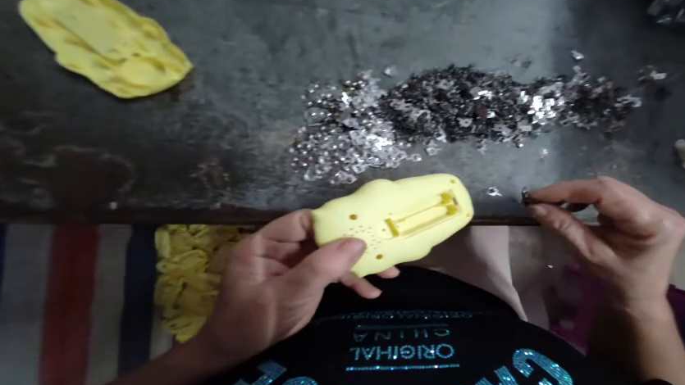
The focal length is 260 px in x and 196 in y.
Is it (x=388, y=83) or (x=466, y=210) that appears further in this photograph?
(x=388, y=83)

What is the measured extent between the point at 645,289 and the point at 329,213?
0.21m

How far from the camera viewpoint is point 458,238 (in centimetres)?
30.0

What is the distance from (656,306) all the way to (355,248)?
21.5cm

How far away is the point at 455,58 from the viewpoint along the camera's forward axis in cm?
26.1

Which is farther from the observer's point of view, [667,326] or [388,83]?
[388,83]

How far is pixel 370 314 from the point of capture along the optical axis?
0.19m

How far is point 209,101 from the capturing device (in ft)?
0.94

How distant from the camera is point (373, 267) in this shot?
0.16 metres

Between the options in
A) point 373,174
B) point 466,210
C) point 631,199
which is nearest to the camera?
point 631,199

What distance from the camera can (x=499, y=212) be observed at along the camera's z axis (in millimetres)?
219

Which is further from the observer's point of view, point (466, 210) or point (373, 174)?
point (373, 174)

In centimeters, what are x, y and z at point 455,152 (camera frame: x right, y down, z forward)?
(10.3, -5.1, 24.0)

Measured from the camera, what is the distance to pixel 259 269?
165 mm

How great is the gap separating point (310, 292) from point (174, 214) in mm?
170

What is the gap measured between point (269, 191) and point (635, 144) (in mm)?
364

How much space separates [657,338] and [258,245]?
28.8 centimetres

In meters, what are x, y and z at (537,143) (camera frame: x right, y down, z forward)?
(0.186, -0.068, 0.229)

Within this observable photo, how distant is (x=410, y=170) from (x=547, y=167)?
0.14 m

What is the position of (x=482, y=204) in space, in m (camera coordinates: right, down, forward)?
(0.127, 0.012, 0.224)

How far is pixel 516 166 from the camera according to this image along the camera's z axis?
228 millimetres

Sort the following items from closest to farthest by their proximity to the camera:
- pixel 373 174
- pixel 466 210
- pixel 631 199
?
1. pixel 631 199
2. pixel 466 210
3. pixel 373 174

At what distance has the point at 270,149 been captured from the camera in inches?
10.57
